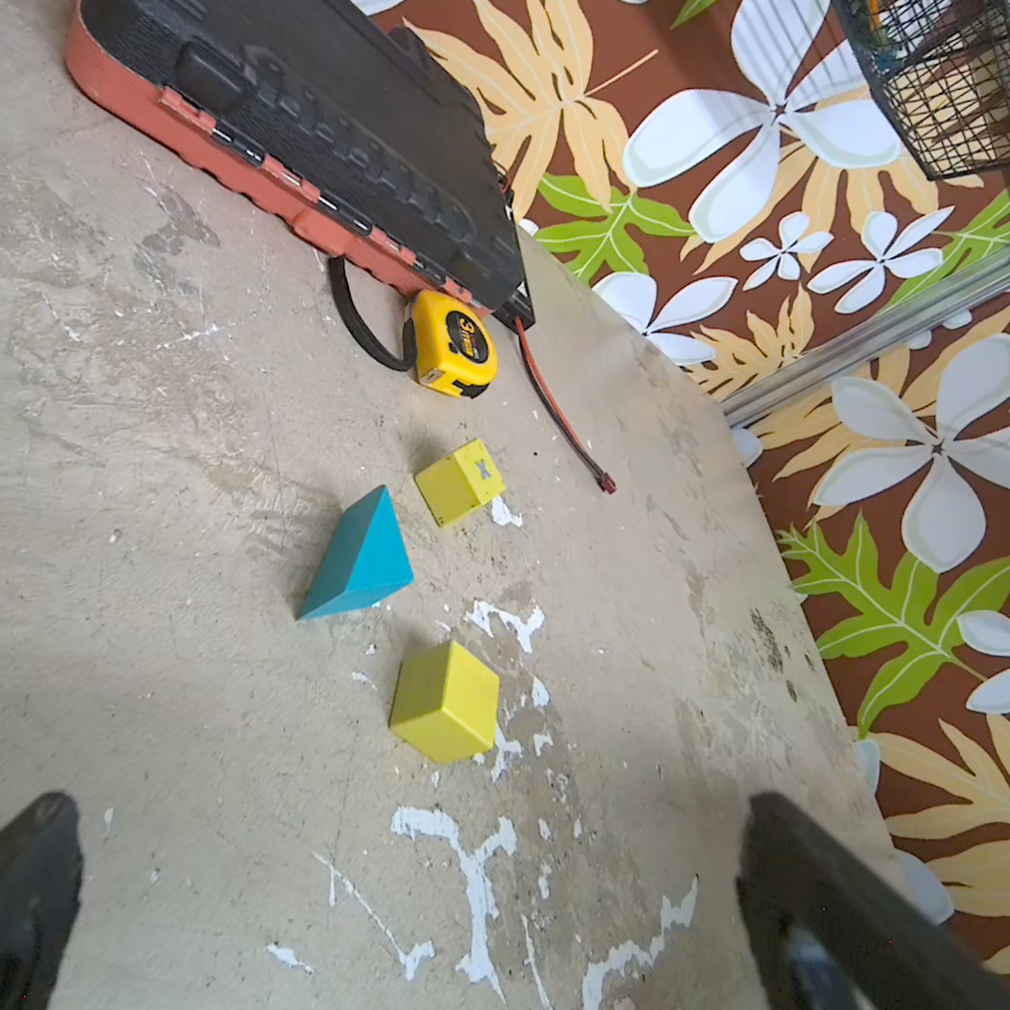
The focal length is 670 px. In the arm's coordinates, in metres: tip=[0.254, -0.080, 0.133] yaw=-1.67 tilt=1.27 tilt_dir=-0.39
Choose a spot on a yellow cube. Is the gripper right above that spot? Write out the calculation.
Yellow cube: at (446, 684)
Spot straight below the gripper: (50, 936)
Offset right in the image: about 0.110 m
Offset up in the image: about 0.079 m
Image right, in the arm's axes = (cos(yaw), sin(yaw)) = (cos(-1.67), sin(-1.67)) = (-0.099, -0.995)
Image up, in the arm's axes = (-sin(yaw), cos(yaw)) = (0.995, -0.099)
Move = offset right * image right + offset up * image up = 0.110 * (-0.099, -0.995) + 0.079 * (0.995, -0.099) = (0.068, -0.117) m
Goal = tip + move = (0.254, -0.080) + (0.068, -0.117) = (0.322, -0.197) m
Length of the move = sqrt(0.068^2 + (-0.117)^2) = 0.135 m
Lined up (within 0.02 m)? 0.135 >= 0.02, so no
